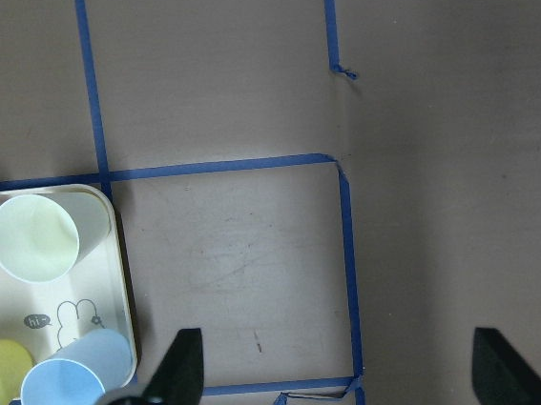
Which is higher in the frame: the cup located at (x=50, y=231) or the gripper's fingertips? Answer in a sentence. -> The cup located at (x=50, y=231) is higher in the frame.
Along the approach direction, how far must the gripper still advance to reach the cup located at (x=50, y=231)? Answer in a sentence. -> Along where the gripper points, the separation between its tips and the cup located at (x=50, y=231) is 285 millimeters.
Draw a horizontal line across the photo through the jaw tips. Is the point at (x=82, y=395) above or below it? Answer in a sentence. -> In the photo, the point at (x=82, y=395) is below the jaw tips.
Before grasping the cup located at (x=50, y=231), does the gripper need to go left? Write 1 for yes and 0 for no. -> 1
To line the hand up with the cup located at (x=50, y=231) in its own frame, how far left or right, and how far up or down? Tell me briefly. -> You'd move 274 millimeters left and 26 millimeters down.
